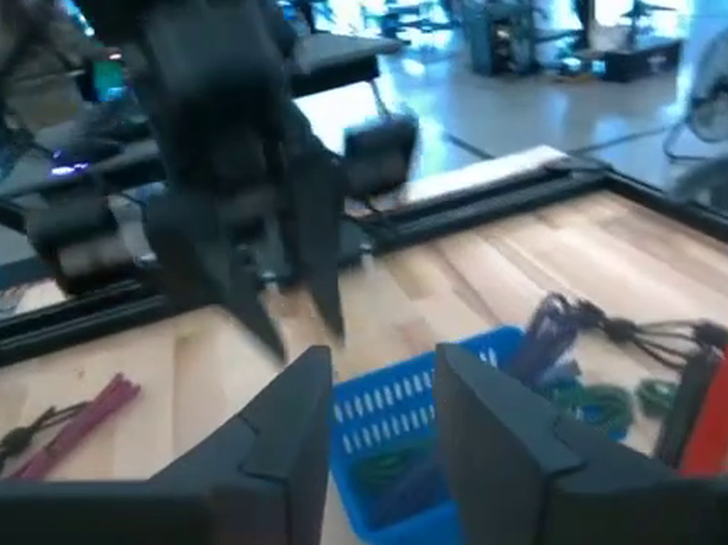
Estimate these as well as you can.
Query: Do you know how far the fingertips are from the blue basket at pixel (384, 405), in cm? Leave out the unit.
Result: 27.4
